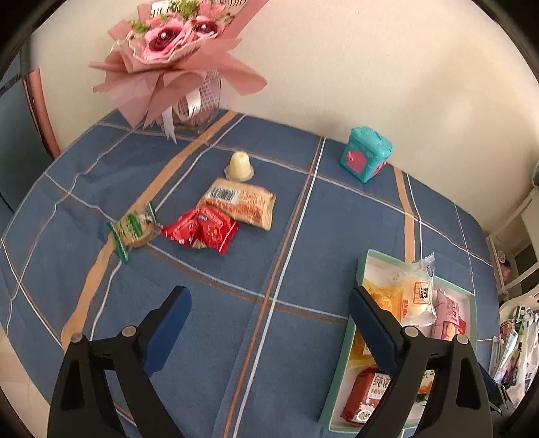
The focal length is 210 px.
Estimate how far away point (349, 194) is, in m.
0.344
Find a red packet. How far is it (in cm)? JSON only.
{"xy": [202, 229], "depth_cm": 21.9}
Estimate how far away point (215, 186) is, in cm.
27.1
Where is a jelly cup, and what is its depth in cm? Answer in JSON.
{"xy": [239, 165], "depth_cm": 30.6}
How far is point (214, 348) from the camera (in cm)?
19.0
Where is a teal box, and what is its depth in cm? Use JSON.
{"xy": [365, 155], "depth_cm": 33.2}
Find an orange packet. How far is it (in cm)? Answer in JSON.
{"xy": [243, 202], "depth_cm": 26.0}
